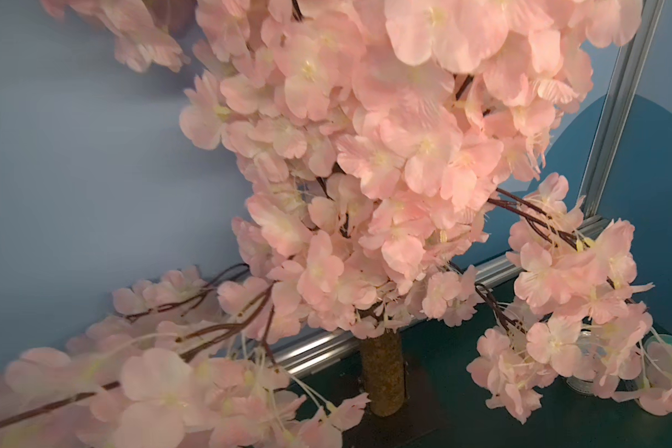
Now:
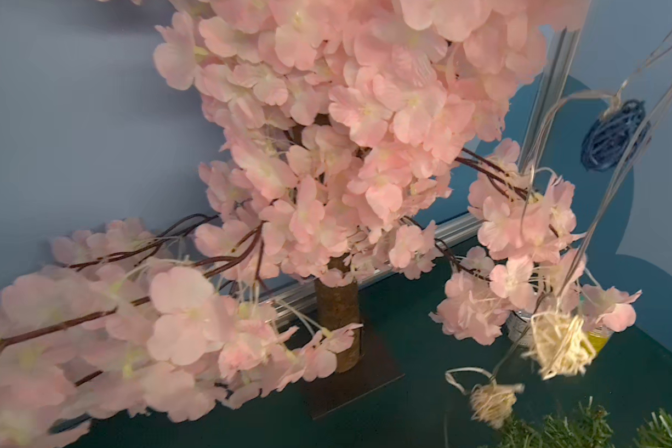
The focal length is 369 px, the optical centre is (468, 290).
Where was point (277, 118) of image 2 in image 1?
[303, 169]
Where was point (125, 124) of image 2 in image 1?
[180, 182]
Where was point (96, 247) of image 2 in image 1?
[149, 298]
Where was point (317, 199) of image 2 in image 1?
[333, 254]
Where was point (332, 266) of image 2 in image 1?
[365, 315]
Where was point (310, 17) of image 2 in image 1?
[321, 64]
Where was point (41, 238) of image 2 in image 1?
[110, 289]
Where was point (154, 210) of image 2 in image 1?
[208, 259]
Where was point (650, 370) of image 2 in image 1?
out of view
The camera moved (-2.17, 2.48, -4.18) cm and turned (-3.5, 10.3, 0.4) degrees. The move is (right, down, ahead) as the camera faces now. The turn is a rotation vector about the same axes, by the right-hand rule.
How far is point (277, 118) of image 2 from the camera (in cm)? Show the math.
Same point in image 1: (303, 169)
Lens distortion: small, but non-square pixels can throw off triangulation
Depth ~ 26.6 cm
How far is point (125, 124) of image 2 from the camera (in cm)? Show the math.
Same point in image 1: (180, 182)
Lens distortion: small, but non-square pixels can throw off triangulation
Depth ~ 31.3 cm
